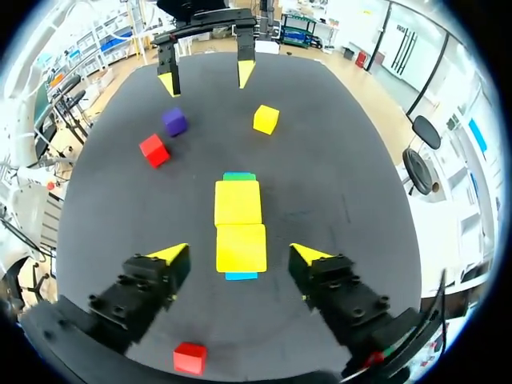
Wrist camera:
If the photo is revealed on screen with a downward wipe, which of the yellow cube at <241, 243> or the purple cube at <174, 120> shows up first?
the purple cube
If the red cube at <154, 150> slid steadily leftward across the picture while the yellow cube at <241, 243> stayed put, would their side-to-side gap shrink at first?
no
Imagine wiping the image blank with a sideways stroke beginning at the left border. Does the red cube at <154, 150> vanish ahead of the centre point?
yes
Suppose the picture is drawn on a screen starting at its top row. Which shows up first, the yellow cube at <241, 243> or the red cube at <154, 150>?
the red cube
